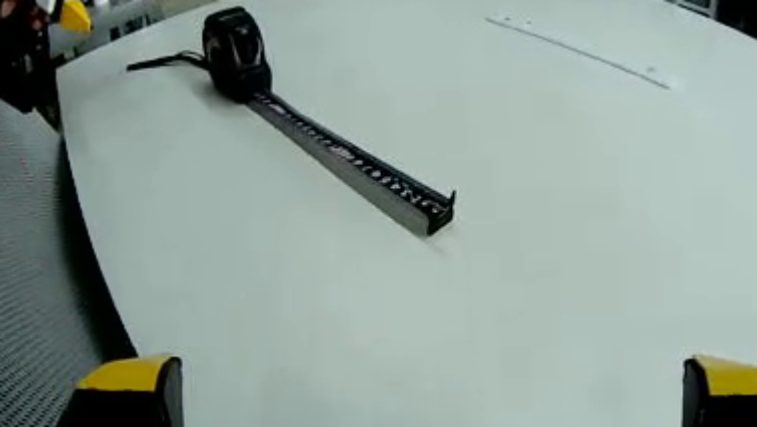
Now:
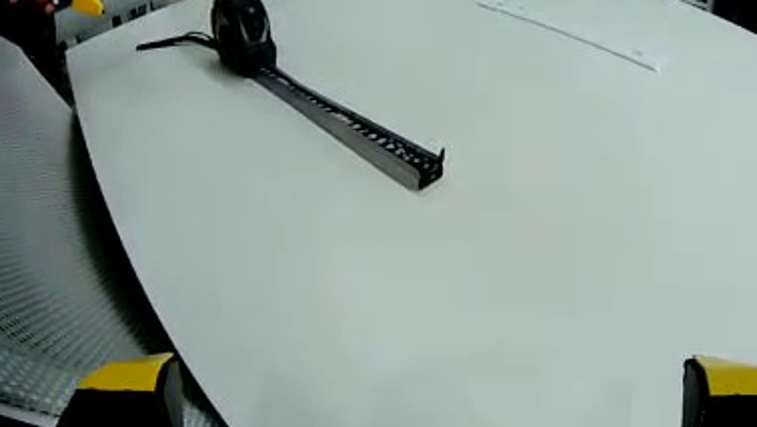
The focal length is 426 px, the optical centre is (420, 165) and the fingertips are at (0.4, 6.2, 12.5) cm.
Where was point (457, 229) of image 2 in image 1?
[465, 277]
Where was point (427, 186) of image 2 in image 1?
[436, 232]
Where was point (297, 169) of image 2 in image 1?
[294, 210]
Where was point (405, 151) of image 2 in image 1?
[412, 192]
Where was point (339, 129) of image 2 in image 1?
[339, 165]
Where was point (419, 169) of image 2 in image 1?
[427, 213]
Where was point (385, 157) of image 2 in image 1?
[390, 198]
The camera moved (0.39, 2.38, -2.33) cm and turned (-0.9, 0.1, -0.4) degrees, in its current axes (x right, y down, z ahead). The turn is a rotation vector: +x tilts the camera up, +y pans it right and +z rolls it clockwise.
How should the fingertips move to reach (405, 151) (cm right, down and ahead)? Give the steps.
Match in image 1: (412, 192)
Lens distortion: small
Without the rotation = (412, 192) rotated by (0.9, -0.1, 0.4) degrees = (411, 185)
Shift in y = 185 - 151 = 34 px
Pixels from centre = 185 - 165 = 20 px
Depth = (focal length * move down - pixels from centre * move ahead) / shift = (426 * 2.38 - 20 * (-2.33)) / 34 = (1013.88 - (-46.6)) / 34 = 1060.48 / 34 = 31.2 cm
Right of the camera = (x - centre x) * depth / focal length = (405 - 420) * 31.2 / 426 = -1.1 cm
Down from the camera = (y - centre y) * depth / focal length = (151 - 165) * 31.2 / 426 = -1.0 cm
From the fingertips = (right, down, depth) - fingertips = (-1.1, -1.0, 31.2) - (0.4, 6.2, 12.5) = (-1.5, -7.2, 18.7) cm
Would the fingertips close on that exact spot? no
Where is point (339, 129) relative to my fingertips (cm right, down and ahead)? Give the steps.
Match in image 1: (339, 165)
Lens distortion: small
Without the rotation = (339, 165) rotated by (0.9, -0.1, 0.4) degrees = (338, 158)
Shift in y = 158 - 129 = 29 px
Pixels from centre = 158 - 165 = -7 px
Depth = (focal length * move down - pixels from centre * move ahead) / shift = (426 * 2.38 - (-7) * (-2.33)) / 29 = (1013.88 - 16.31) / 29 = 997.57 / 29 = 34.4 cm
Right of the camera = (x - centre x) * depth / focal length = (339 - 420) * 34.4 / 426 = -6.5 cm
Down from the camera = (y - centre y) * depth / focal length = (129 - 165) * 34.4 / 426 = -2.9 cm
From the fingertips = (right, down, depth) - fingertips = (-6.5, -2.9, 34.4) - (0.4, 6.2, 12.5) = (-6.9, -9.1, 21.9) cm
Would the fingertips close on that exact spot? no
